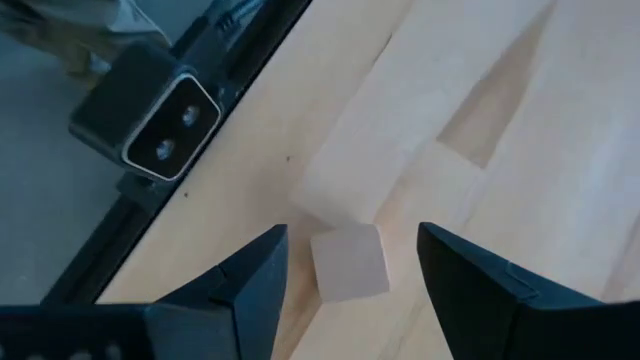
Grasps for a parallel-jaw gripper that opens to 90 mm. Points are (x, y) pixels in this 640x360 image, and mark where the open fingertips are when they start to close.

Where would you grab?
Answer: [[292, 272], [398, 250]]

